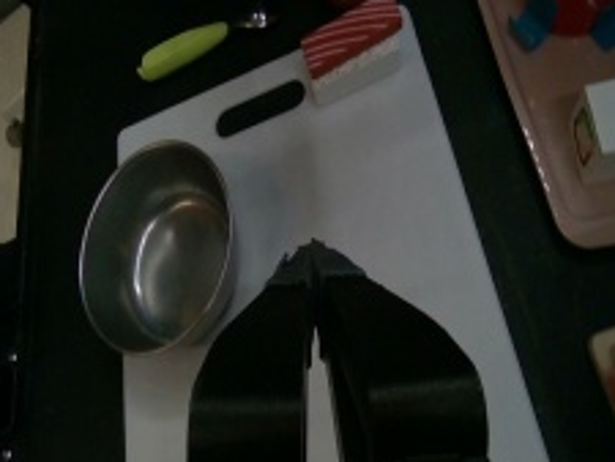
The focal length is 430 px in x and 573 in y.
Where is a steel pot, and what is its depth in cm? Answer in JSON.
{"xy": [159, 250], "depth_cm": 34.5}
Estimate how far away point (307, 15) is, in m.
0.384
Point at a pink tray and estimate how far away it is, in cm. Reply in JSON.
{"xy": [548, 127], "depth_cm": 29.6}
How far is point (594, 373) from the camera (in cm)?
25.0
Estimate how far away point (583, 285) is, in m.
0.266
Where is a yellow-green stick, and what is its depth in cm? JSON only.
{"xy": [184, 53], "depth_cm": 39.3}
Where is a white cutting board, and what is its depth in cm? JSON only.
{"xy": [419, 222], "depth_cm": 30.2}
